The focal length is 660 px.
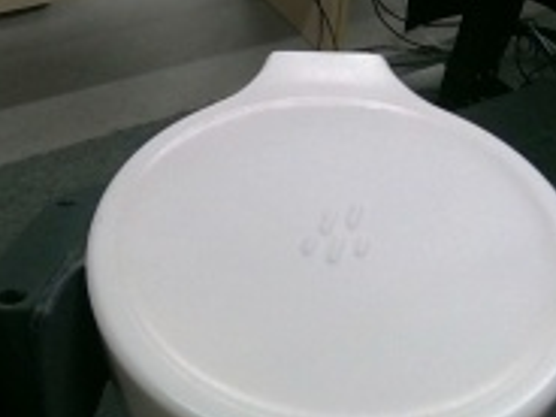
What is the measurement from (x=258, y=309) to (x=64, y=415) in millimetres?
27

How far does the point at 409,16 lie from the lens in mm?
1658

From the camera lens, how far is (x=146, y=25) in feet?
6.837

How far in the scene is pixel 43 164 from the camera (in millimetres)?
1598

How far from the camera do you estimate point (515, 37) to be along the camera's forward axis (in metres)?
1.711

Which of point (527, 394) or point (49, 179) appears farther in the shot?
point (49, 179)

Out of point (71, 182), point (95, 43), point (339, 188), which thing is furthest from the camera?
point (95, 43)

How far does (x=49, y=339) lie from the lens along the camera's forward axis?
0.074m

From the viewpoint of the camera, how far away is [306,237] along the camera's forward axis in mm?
82

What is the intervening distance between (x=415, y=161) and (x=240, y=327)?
36 mm

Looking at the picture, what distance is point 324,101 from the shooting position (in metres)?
0.102

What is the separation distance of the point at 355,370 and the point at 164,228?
2.9 cm

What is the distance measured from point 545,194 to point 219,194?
0.043m

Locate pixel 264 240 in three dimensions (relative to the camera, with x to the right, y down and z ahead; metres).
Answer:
(-0.002, 0.004, 0.081)

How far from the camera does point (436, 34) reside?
199.9 centimetres

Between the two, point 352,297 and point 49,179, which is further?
point 49,179

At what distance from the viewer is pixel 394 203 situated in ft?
0.282

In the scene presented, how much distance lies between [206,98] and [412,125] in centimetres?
177.6

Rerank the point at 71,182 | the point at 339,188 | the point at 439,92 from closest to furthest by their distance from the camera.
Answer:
the point at 339,188 → the point at 71,182 → the point at 439,92

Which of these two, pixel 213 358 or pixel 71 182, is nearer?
pixel 213 358

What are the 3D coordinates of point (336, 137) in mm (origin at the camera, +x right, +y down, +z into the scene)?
(8, -10, 94)

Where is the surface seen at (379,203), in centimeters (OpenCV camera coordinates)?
(1.3, -0.1, 8.6)

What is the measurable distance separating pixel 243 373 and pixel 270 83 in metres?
0.057
